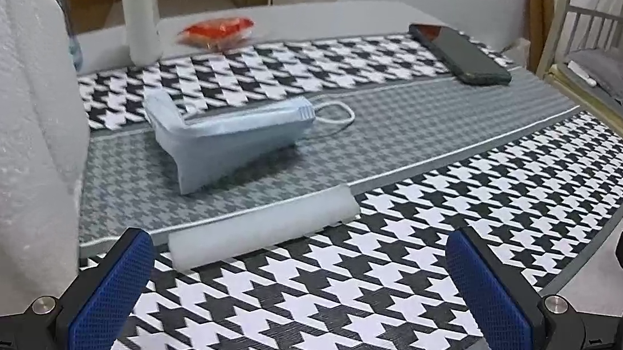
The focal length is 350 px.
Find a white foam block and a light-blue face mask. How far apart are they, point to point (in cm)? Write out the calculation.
White foam block: at (234, 235), depth ≈ 17.9 cm
Light-blue face mask: at (209, 148), depth ≈ 19.4 cm
Offset across the image ≈ 4.8 cm
Depth offset = 19.4 − 17.9 = 1.5 cm
Distance = √(offset across the image² + depth offset²) = √(4.8² + 1.5²) = 5.0 cm
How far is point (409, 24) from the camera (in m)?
0.518
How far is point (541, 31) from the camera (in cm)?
181.9
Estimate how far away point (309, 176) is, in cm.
23.1
